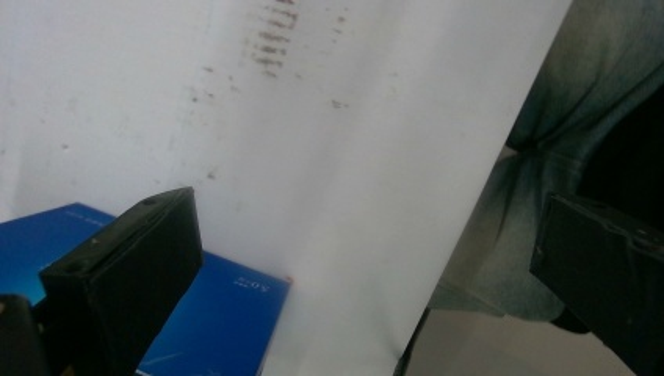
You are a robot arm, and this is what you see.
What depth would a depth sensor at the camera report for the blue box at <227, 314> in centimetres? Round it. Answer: 29
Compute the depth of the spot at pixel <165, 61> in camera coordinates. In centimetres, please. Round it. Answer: 32
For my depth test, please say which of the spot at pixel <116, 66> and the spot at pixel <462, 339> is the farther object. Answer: spot at pixel <462, 339>
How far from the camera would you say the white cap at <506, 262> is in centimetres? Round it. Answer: no white cap in this image
